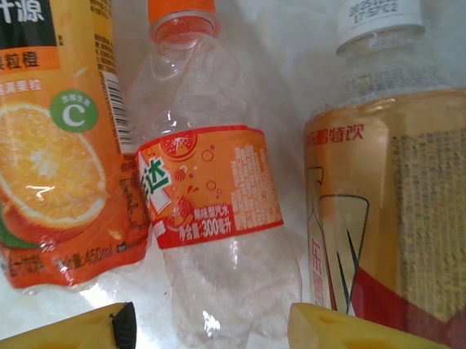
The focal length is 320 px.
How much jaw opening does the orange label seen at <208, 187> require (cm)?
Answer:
5.0
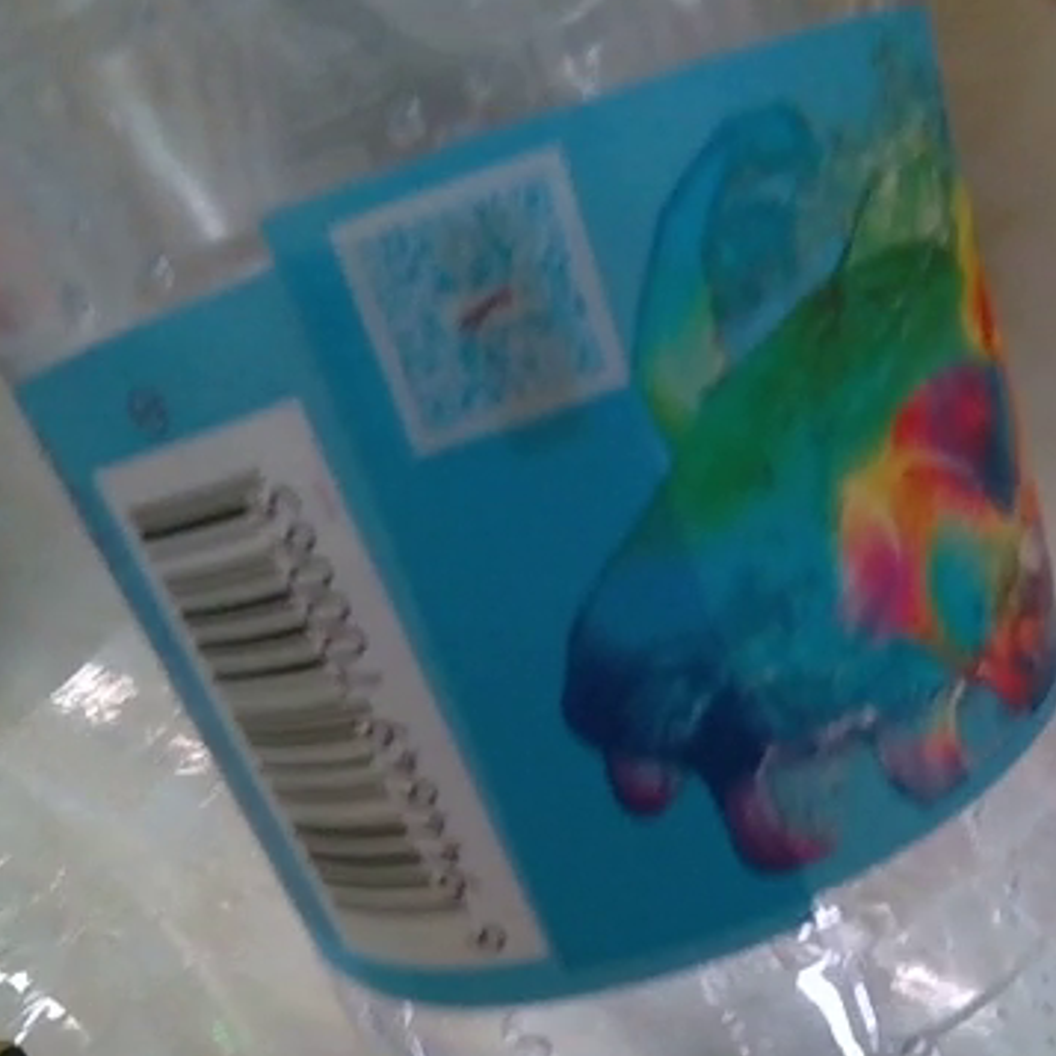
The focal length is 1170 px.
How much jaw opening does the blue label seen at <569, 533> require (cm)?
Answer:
5.7
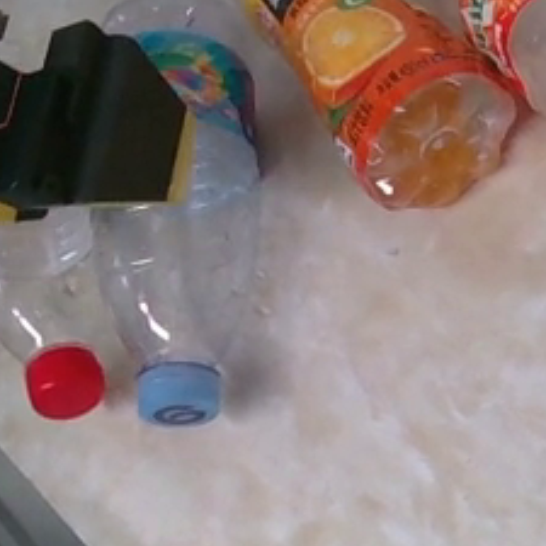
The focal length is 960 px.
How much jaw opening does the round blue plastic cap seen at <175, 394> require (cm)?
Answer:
3.1
